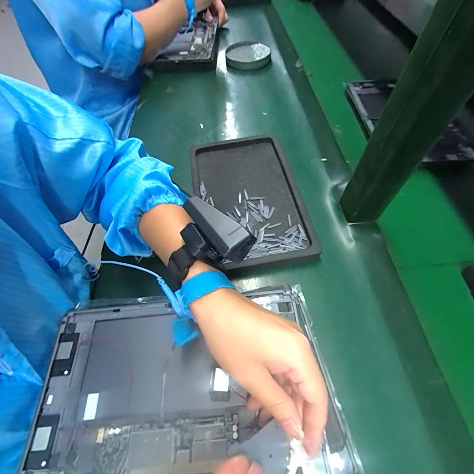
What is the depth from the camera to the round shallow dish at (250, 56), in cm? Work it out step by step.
Opposite edges: (225, 56), (270, 56)
True size across the line of sight ~ 11.1 cm
Size in pixels = 270 - 225 = 45 px
Focal length ~ 250 px
Depth = focal length * true size / size in pixels = 250 * 11.1 / 45 = 61.7 cm
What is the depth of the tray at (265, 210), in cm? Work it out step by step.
Opposite edges: (224, 141), (276, 265)
True size across the line of sight ~ 20.3 cm
Size in pixels = sqrt((276 - 224)**2 + (265 - 141)**2) = 134 px
Depth = focal length * true size / size in pixels = 250 * 20.3 / 134 = 37.9 cm
